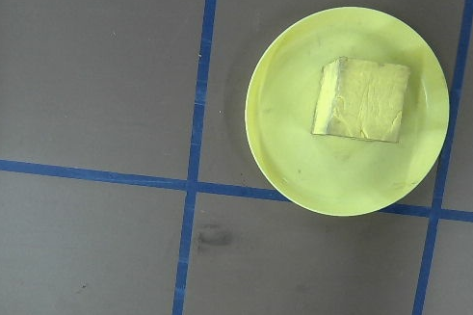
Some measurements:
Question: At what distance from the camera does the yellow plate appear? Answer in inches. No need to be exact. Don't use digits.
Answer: Seventeen inches

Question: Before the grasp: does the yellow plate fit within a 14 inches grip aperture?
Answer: Yes

